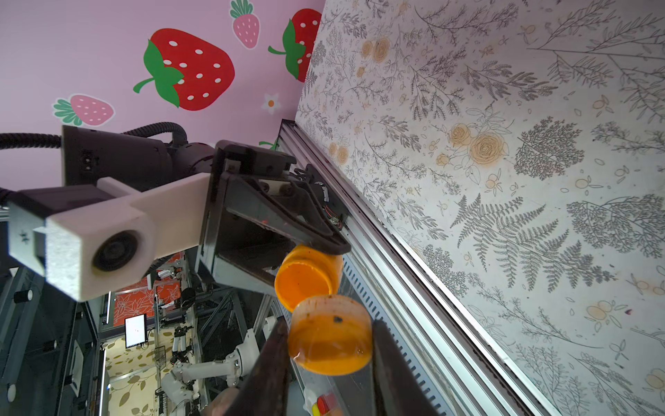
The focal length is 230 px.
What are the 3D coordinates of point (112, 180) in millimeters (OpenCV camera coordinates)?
(-118, -12, 126)

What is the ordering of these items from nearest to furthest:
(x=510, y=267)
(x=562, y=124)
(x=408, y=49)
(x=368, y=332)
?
(x=368, y=332)
(x=562, y=124)
(x=510, y=267)
(x=408, y=49)

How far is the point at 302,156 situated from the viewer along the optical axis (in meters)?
0.672

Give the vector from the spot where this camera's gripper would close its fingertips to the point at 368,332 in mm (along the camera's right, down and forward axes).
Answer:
(14, -8, -13)

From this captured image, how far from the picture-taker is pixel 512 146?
28.3cm

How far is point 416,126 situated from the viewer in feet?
1.262

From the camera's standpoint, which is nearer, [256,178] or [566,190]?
[256,178]

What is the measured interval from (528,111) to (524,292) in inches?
7.89

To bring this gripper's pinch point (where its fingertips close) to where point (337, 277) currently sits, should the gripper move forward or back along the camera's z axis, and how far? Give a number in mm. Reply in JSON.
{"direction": "forward", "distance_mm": 30}

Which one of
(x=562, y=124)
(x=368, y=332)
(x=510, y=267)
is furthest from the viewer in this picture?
(x=510, y=267)

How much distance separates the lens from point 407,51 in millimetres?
390

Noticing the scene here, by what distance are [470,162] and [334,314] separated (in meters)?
0.322

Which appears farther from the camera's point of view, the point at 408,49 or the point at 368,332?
the point at 408,49

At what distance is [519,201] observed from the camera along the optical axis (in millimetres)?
280

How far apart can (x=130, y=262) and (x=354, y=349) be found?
0.110 meters

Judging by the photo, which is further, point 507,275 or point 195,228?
point 507,275

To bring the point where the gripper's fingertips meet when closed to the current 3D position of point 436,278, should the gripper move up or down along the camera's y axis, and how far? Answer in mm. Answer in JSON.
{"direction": "down", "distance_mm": 59}

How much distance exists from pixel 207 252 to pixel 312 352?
0.368 ft

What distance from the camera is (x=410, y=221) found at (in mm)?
402

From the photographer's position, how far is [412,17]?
0.380 meters

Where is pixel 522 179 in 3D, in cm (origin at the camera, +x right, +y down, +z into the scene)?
(23.1, -2.7, 27.7)

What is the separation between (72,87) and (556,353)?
0.902 m

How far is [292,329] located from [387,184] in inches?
15.06

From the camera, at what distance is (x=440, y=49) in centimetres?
34.8

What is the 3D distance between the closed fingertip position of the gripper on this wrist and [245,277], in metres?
0.077

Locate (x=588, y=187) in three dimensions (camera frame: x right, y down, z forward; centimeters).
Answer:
(26.3, -1.6, 23.5)

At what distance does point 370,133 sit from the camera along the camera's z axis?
1.526 ft
